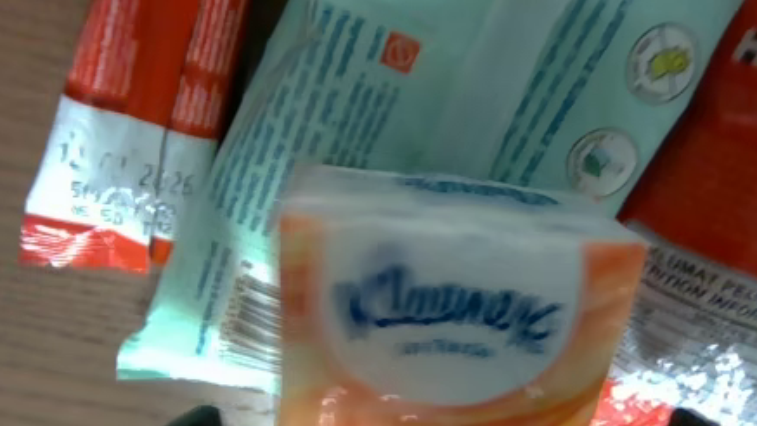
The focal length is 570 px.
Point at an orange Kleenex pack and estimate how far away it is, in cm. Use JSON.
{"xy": [458, 279], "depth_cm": 7.4}
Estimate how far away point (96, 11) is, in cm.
9.7
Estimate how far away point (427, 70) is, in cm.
8.8
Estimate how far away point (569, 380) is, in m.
0.081
